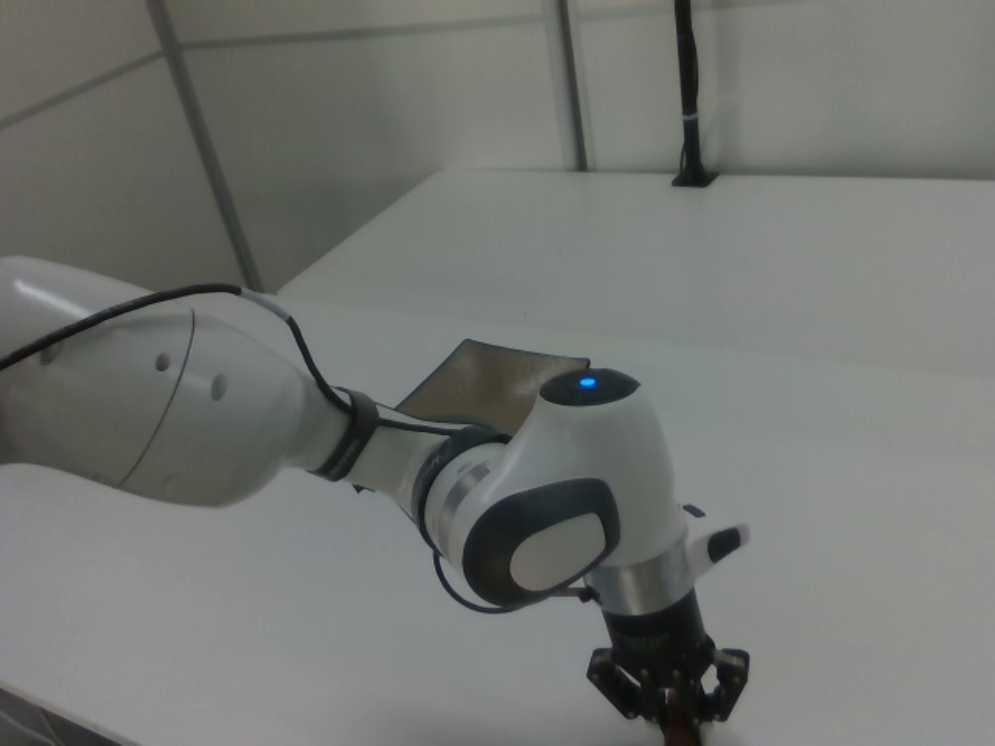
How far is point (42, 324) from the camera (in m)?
0.462
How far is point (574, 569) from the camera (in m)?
0.624
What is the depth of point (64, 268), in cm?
49.3
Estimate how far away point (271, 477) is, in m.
0.547
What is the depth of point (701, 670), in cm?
74.1
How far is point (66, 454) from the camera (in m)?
0.484
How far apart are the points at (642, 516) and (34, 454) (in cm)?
38.4
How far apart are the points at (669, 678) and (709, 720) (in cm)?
5.6
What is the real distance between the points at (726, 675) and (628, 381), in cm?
26.7
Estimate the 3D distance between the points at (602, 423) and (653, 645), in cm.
19.7
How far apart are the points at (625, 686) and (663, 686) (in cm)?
4.8
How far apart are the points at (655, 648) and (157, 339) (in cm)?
43.1
